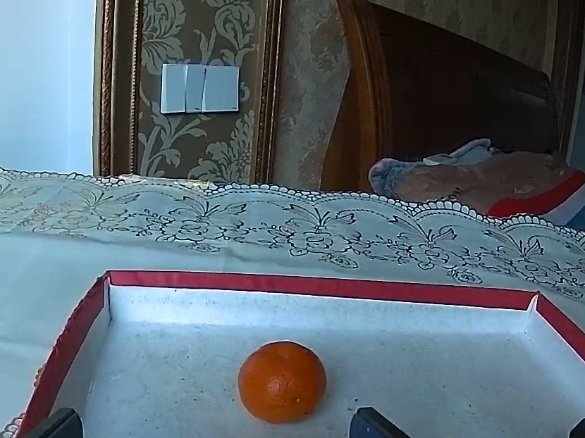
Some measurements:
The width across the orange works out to 4.4 cm.
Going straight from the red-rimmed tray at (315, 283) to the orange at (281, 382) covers 11.2 cm.
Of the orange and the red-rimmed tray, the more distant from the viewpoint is the red-rimmed tray.
